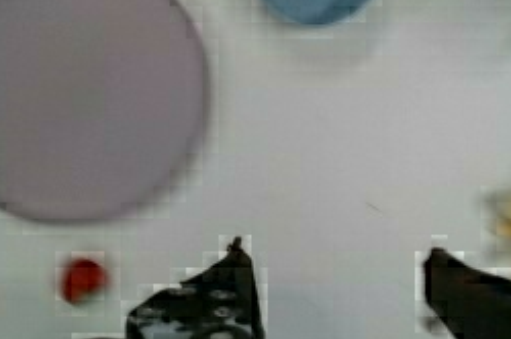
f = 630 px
Suppose the image is cut in two down the middle and only the left piece is saved. Is the small red strawberry at (82, 280) in the saved piece? Yes
Suppose the arm on whichever side of the frame is closer handles the small red strawberry at (82, 280). Is that the left-side arm? Yes
